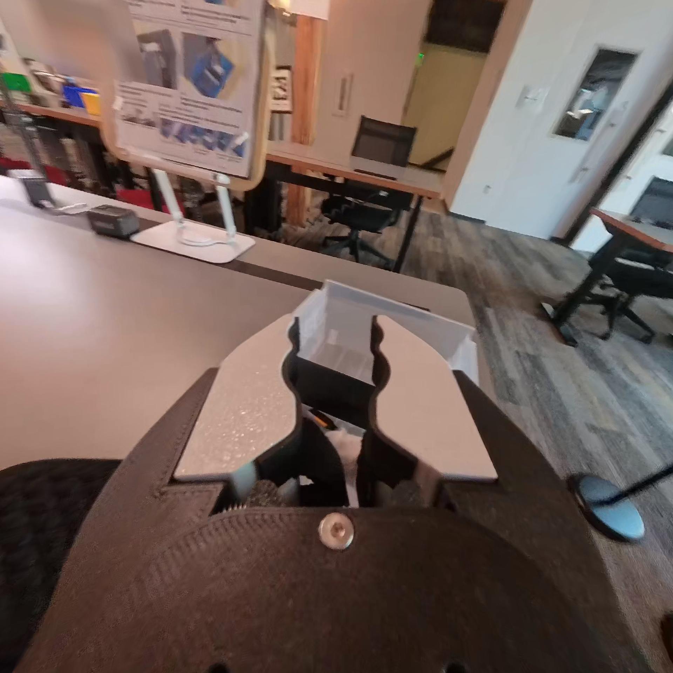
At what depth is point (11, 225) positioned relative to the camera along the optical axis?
577mm

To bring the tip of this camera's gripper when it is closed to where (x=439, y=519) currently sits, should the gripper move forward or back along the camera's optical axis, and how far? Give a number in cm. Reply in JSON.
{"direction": "back", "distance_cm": 9.3}

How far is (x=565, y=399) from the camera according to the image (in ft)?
5.023

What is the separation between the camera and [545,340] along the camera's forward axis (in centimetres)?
196.7

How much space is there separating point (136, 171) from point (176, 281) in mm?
3125

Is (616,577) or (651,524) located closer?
(616,577)

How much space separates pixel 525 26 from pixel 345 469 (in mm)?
4912

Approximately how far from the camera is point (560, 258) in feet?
11.557

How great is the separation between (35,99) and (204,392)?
9.643 feet

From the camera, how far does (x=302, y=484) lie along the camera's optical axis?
241 millimetres

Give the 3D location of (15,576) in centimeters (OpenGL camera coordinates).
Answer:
(-21.2, -15.9, -18.7)

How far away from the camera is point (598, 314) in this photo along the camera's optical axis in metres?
2.400

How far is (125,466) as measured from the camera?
64 millimetres

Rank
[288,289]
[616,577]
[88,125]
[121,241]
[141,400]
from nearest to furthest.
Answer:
[141,400] → [288,289] → [121,241] → [616,577] → [88,125]

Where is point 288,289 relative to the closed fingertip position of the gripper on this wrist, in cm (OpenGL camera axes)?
(-9.5, 8.5, -42.0)

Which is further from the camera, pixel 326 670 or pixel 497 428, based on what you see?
pixel 497 428

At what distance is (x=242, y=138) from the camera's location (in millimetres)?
500

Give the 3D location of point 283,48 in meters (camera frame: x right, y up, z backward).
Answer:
(-0.901, 4.855, -4.760)

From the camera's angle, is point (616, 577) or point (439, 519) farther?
point (616, 577)

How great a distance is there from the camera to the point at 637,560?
3.179 ft

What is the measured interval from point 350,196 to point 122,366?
64.34 inches

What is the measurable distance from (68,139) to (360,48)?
4.969 metres

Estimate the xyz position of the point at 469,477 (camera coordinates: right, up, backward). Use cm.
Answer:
(3.0, -3.1, -6.3)

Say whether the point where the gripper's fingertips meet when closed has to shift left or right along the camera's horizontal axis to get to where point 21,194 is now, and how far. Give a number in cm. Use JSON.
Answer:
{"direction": "left", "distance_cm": 78.3}

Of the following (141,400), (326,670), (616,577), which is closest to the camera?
(326,670)

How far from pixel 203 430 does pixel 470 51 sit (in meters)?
6.597

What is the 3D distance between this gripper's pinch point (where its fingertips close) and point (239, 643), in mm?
118
